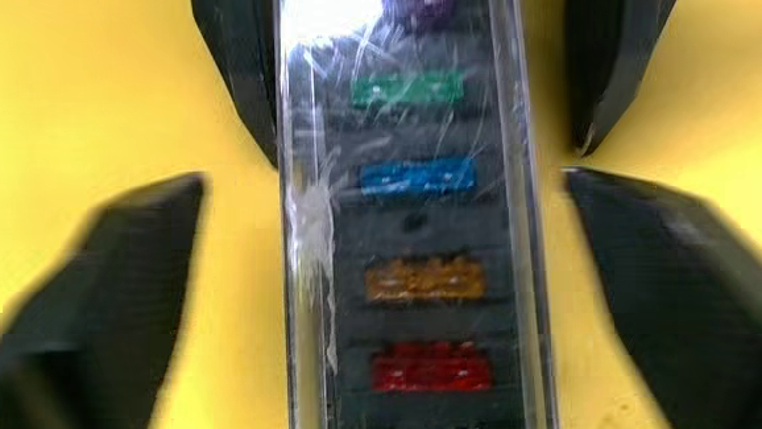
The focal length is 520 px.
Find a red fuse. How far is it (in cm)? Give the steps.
Location: (443, 367)
Endpoints: (373, 366), (489, 366)
Apparent size = 489 - 373 = 116 px
True size ≈ 2.0 cm
Depth = focal length · true size / apparent size = 520 · 2.0 / 116 = 9.0 cm
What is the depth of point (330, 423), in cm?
9.3
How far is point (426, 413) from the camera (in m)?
0.090
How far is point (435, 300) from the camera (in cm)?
9.2
